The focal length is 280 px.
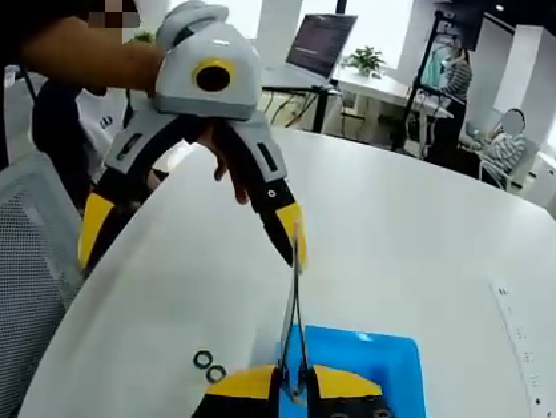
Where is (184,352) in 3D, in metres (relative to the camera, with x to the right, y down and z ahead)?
(-0.091, 0.132, 0.230)

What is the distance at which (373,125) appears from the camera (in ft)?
8.790

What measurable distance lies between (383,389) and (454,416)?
0.092m

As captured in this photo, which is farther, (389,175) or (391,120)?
(391,120)

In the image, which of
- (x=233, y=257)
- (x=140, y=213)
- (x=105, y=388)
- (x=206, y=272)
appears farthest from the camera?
(x=140, y=213)

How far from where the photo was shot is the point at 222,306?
28.1cm

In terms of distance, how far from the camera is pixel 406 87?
8.908ft

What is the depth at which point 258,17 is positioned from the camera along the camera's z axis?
3398 mm

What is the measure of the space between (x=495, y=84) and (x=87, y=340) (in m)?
4.654

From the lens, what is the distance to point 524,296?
335 millimetres

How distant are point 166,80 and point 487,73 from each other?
444.7 cm

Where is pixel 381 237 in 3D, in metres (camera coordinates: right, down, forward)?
(0.159, 0.042, 0.413)

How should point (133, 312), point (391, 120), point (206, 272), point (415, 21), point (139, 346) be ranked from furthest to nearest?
point (415, 21) > point (391, 120) > point (206, 272) > point (133, 312) > point (139, 346)

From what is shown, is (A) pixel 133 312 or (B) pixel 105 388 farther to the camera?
(A) pixel 133 312

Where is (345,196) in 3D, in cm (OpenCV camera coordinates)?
(12.1, -2.4, 49.8)

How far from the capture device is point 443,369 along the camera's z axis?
9.18 inches

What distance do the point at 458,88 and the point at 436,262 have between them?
1.798 m

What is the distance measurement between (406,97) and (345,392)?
86.92 inches

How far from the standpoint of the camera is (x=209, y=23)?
168mm

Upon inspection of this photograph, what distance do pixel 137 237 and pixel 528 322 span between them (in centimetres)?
60.8

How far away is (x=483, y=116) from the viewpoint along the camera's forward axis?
9.704 feet

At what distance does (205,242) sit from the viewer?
0.356 m
